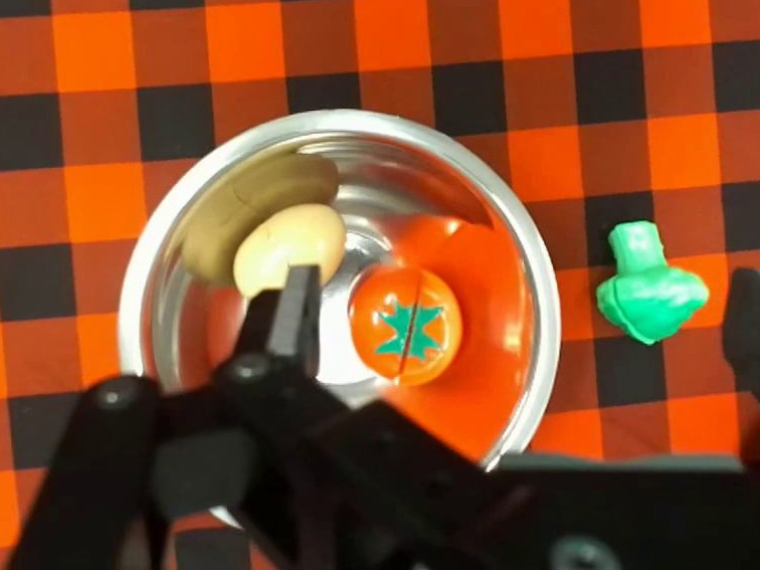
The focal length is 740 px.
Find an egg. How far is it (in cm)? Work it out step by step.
Position in the image: (290, 241)
Endpoints: (233, 264), (345, 237)
Apparent size = √((345 − 233)² + (264 − 237)²) = 115 px
Real size ≈ 6.2 cm
Distance from the camera = focal length × real size ÷ apparent size = 740 × 6.2 ÷ 115 = 39.9 cm
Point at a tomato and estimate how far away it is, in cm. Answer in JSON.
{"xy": [406, 328], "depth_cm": 37.5}
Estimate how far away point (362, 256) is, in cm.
41.3
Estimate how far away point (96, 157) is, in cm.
40.6
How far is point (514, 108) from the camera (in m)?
0.421
